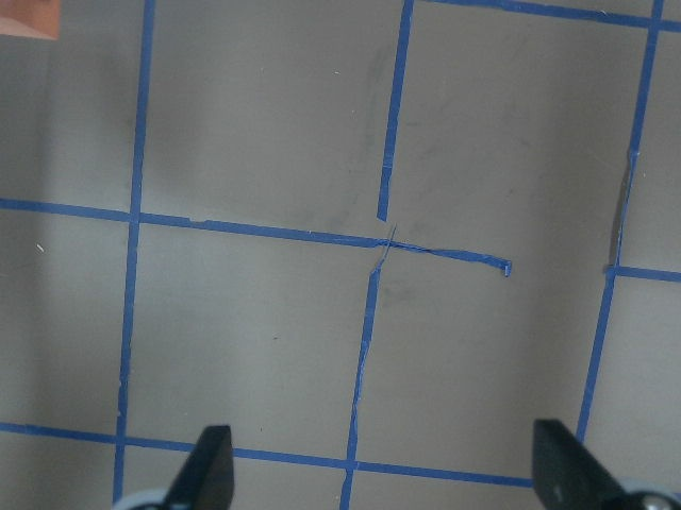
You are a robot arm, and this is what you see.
**Question:** What's the camera depth reading for the orange block near (27,18)?
**Answer:** 37.4 cm

**Question:** From the gripper's perspective, how far above or below its aim is the orange block near (27,18)?
**Answer:** 21.6 cm up

**Question:** distance left right from fingers to the orange block near (27,18)?
**Answer:** 25.5 cm left

